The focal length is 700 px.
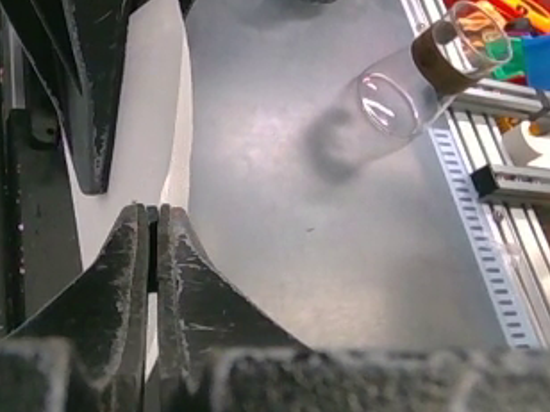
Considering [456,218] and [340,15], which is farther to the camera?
[340,15]

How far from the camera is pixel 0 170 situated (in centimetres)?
49.0

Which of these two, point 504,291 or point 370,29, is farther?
point 370,29

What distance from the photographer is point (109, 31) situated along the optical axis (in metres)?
0.170

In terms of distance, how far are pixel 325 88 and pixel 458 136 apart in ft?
0.599

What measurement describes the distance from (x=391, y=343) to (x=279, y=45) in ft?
1.021

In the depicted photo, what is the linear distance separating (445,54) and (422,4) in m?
0.263

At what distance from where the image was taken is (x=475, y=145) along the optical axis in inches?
32.88

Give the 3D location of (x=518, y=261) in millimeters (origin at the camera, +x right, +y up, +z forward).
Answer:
(249, -55, 779)

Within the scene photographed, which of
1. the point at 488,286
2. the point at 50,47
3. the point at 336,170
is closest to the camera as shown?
the point at 50,47

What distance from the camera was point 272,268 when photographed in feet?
1.933

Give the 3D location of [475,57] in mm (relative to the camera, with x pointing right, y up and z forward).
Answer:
(191, 144, 697)

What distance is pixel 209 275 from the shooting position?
0.344ft

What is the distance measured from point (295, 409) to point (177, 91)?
14.3 centimetres

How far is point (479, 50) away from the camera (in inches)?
27.56

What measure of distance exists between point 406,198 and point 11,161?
1.304ft

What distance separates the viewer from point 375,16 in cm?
84.8

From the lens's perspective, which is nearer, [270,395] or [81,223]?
[270,395]

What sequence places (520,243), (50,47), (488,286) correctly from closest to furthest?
(50,47), (488,286), (520,243)

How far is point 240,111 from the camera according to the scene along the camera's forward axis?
649 millimetres

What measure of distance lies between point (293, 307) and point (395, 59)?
30.5 cm

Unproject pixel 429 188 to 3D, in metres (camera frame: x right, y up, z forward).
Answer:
(0.157, 0.020, 0.755)

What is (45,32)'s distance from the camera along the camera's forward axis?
7.84 inches
